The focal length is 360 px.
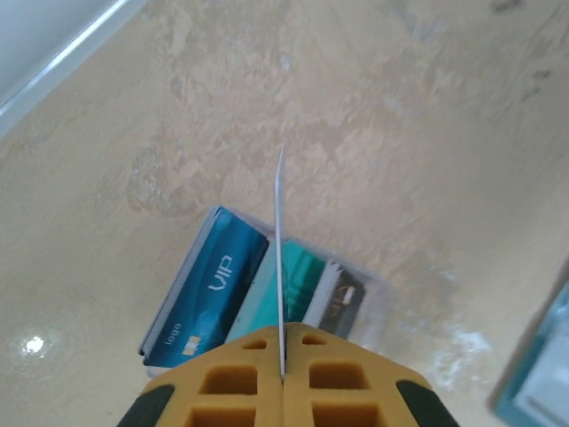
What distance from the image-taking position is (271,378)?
0.066m

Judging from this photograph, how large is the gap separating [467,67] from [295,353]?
30.3cm

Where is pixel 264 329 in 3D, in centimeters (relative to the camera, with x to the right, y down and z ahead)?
(-0.5, 2.8, 8.7)

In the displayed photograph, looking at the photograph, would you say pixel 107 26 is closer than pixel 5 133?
No

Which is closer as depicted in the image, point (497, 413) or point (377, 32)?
point (497, 413)

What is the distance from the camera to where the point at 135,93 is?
31.4 centimetres

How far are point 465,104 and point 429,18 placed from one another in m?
0.088

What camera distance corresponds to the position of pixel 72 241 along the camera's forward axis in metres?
0.282

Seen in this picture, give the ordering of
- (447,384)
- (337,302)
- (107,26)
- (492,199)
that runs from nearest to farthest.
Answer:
(337,302) → (447,384) → (492,199) → (107,26)

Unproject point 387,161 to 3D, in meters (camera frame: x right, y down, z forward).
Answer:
(0.080, -0.041, 0.277)

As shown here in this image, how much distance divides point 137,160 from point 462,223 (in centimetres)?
26.2

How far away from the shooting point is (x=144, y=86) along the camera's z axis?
1.034ft

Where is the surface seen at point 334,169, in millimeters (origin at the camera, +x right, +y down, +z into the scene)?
(39, -35, 279)

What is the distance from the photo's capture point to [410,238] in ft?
0.853

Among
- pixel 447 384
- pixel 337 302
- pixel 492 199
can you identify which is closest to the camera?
pixel 337 302

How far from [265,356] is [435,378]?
20.7 centimetres

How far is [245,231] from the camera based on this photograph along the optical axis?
21.3 cm

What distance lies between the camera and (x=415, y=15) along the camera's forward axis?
12.19 inches

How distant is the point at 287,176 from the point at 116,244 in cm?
14.6

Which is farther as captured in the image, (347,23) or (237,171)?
(347,23)

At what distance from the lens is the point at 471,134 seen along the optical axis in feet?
0.908

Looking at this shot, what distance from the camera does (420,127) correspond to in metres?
0.282

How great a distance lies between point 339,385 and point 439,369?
0.650 feet
